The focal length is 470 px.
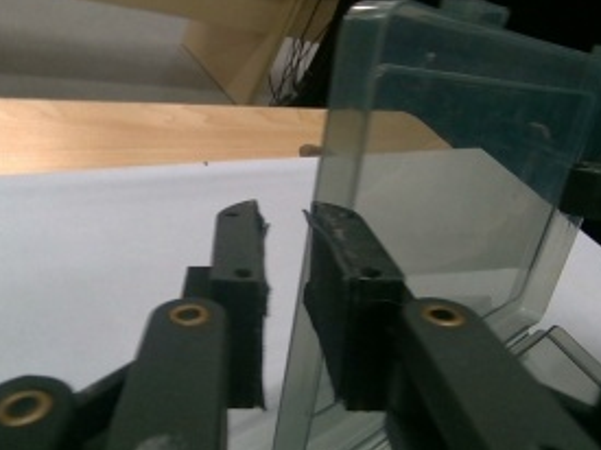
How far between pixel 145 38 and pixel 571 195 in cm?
211.0

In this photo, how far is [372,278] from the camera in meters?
0.076

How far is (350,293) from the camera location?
76 mm

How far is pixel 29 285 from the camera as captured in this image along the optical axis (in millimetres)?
185

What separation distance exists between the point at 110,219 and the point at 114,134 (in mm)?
115

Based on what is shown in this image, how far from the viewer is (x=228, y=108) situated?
0.431 meters

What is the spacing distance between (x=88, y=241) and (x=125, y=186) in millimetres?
50

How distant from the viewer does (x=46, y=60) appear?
5.122ft

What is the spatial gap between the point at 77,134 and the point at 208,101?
1.589 m

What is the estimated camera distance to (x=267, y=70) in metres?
1.787

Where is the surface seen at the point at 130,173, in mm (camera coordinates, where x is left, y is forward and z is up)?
(100, 268, 30)

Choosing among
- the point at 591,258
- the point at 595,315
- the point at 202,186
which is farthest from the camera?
the point at 591,258

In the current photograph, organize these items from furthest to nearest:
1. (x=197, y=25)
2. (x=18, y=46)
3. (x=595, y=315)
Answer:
(x=197, y=25)
(x=18, y=46)
(x=595, y=315)

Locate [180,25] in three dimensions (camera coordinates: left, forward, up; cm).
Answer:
(59.0, 227.0, 97.9)

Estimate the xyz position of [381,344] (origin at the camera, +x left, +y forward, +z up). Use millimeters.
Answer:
(-12, 77, -19)

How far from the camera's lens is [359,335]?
0.077 metres

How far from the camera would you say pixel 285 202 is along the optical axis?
1.049 ft

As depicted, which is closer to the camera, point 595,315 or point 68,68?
point 595,315

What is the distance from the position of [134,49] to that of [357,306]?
82.10 inches

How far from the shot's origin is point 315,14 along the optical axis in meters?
1.674

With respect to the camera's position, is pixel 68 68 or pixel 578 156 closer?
pixel 578 156

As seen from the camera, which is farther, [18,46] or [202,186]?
[18,46]

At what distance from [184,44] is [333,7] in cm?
80.6
